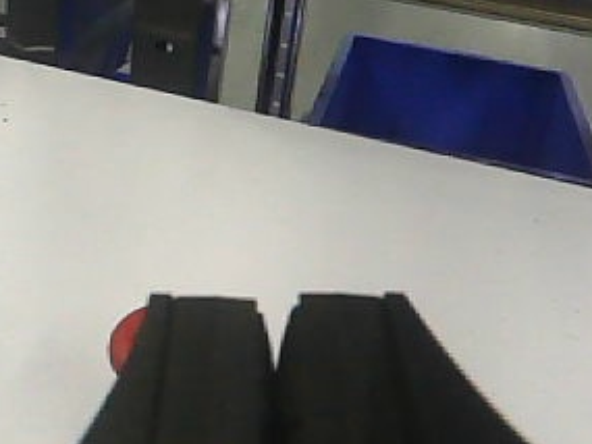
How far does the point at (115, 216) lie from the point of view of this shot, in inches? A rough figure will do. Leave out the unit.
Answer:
19
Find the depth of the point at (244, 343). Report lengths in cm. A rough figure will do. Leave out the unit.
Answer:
10
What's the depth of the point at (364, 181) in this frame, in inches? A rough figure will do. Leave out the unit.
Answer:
21
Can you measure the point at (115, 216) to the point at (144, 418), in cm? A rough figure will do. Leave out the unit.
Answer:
38
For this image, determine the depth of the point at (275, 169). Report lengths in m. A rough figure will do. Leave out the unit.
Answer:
0.53
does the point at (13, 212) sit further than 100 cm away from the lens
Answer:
Nope.
